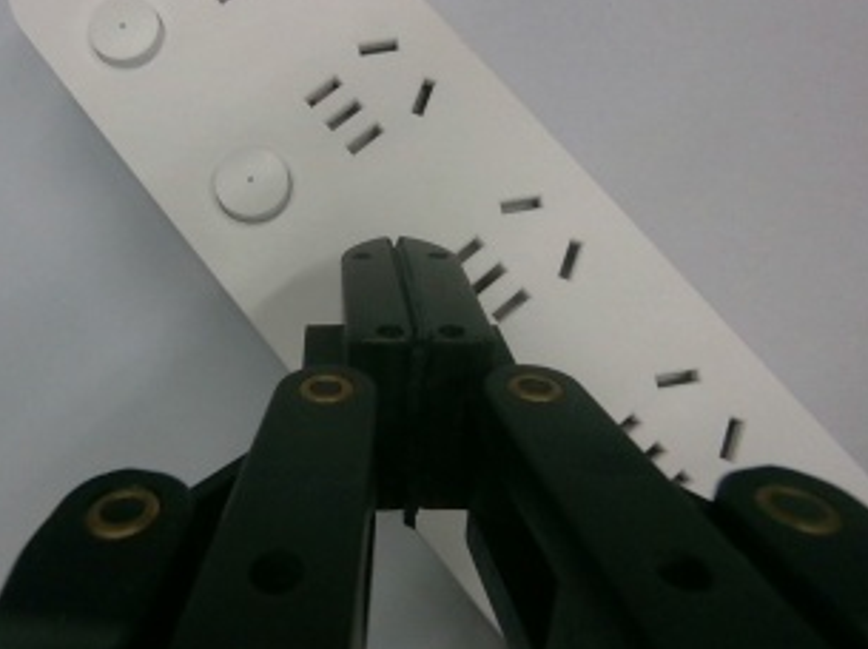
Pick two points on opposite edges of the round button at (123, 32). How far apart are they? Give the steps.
Physical span ≈ 1.5 cm
Edges: (89, 32), (163, 32)
Apparent span = 163 - 89 = 74 px
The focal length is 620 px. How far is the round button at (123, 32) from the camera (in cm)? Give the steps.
Depth = focal length × physical span / apparent span = 620 × 1.5 / 74 = 12.6 cm
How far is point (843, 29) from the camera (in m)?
0.155
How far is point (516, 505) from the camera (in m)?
0.069
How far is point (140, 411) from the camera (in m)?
0.142
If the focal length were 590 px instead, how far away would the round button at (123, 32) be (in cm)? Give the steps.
Depth = focal length × physical span / apparent span = 590 × 1.5 / 74 = 12.0 cm
